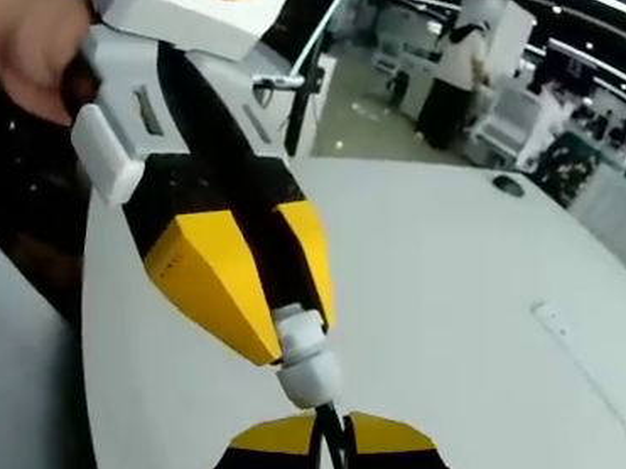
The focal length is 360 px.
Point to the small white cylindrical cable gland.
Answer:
[307, 363]

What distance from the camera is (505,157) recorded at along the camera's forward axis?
2357 millimetres

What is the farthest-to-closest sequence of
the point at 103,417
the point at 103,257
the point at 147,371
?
the point at 103,257 → the point at 147,371 → the point at 103,417

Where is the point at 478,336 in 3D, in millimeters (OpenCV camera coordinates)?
(206, 127, 399)

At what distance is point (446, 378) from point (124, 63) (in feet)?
1.242

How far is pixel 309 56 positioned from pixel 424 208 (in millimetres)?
391

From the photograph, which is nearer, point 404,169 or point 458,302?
point 458,302

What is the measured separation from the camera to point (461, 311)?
17.00 inches

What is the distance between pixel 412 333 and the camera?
382mm

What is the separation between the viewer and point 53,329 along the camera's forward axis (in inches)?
11.09

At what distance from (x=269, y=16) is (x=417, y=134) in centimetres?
379.1

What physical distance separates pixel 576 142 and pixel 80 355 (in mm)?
2996

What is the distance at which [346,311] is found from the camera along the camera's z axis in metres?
0.386

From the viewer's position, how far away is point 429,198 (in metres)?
0.678

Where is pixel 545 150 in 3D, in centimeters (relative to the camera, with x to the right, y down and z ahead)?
(185.8, -68.1, 236.7)

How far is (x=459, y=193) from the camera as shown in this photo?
752 mm

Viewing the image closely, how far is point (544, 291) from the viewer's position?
1.713 ft

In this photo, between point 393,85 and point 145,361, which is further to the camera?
point 393,85
